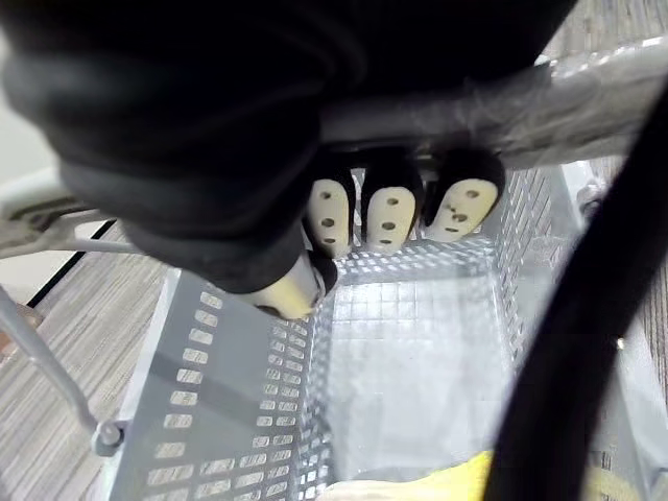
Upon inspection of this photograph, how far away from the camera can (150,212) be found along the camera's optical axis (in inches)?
2.11

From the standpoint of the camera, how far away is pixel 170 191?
0.167ft

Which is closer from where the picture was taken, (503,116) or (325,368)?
(503,116)

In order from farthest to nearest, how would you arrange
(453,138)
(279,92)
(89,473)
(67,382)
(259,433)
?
(89,473) > (259,433) > (67,382) > (453,138) > (279,92)

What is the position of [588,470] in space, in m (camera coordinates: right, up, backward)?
(0.103, -0.082, -0.122)

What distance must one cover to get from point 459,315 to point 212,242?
0.340m

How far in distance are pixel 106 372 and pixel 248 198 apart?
41.59 inches

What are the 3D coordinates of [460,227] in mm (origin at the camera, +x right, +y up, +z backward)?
(40, 10, -94)

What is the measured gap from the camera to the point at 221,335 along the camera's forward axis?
0.244 m

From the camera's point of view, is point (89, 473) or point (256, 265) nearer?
point (256, 265)

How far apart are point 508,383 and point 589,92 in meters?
0.319

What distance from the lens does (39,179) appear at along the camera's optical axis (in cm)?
8.5

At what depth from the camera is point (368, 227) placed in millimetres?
95

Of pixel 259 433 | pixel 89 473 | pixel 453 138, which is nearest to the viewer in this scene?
pixel 453 138

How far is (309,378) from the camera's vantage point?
35.1 centimetres

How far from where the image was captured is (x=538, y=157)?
0.078m

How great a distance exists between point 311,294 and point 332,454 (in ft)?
0.917

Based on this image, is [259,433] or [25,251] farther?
[259,433]

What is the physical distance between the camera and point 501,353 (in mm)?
326

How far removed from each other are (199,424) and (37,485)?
0.884m

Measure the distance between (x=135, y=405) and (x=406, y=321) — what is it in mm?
268

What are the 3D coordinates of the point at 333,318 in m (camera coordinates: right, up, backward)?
(0.008, -0.068, -0.379)

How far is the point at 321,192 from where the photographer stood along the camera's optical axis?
0.270 feet
